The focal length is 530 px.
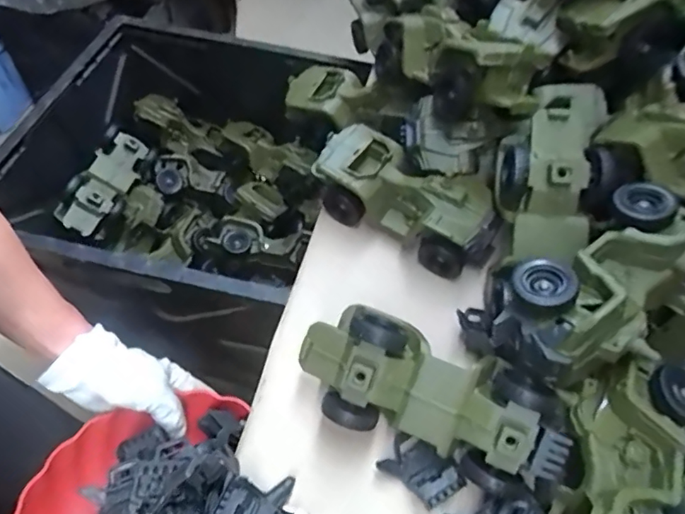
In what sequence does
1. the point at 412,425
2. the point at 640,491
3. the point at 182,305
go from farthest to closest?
the point at 182,305 → the point at 412,425 → the point at 640,491

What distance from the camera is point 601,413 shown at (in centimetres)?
37.0

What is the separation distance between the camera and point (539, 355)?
364 mm

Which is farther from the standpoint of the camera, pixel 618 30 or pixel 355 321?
pixel 618 30

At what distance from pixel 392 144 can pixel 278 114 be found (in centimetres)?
37.3

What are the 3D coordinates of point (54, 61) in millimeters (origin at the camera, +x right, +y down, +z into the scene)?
(-801, -543, 1454)

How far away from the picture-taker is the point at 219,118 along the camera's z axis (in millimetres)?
909

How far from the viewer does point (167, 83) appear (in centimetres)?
87.3

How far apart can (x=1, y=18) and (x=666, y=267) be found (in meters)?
1.667

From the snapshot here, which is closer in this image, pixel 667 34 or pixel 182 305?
pixel 667 34

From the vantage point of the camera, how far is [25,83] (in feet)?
4.803

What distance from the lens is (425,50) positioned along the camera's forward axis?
524 mm

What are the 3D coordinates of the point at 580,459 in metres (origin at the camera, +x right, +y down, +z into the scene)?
(0.161, 0.138, 0.360)

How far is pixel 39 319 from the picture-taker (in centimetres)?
40.9

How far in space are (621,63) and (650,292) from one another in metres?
0.225

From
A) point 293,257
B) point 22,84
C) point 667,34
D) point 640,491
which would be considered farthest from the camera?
point 22,84

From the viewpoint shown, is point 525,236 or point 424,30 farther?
point 424,30

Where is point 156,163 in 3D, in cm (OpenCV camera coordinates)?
(-30.2, -15.2, 85.1)

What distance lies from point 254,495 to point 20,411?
0.459 meters

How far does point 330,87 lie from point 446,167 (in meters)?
0.199

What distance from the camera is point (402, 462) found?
41.9 centimetres

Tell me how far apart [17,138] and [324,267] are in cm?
43.9

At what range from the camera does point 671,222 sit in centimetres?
39.4
